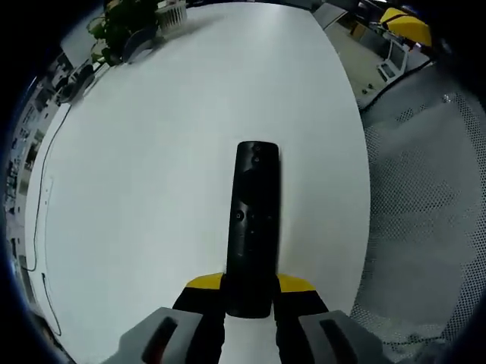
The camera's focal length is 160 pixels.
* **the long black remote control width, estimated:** 36 millimeters
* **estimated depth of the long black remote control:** 101 millimeters
